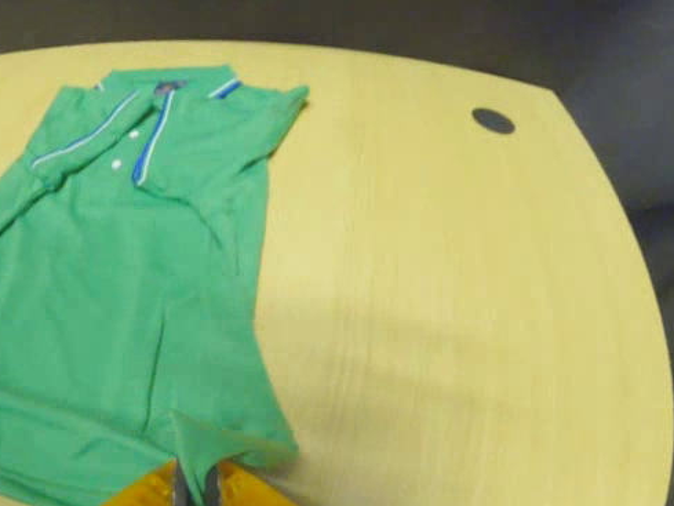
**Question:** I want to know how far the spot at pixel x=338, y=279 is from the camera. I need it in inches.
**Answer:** 12.4 in

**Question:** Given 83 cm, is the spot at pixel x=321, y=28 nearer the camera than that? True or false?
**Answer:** true

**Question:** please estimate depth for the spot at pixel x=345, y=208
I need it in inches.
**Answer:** 14.3 in

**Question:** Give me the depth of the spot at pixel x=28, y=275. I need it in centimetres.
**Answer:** 26.9 cm

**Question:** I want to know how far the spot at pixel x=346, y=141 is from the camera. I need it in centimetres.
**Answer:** 42.3 cm

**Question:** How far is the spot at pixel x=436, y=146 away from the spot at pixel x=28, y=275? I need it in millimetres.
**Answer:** 398 mm

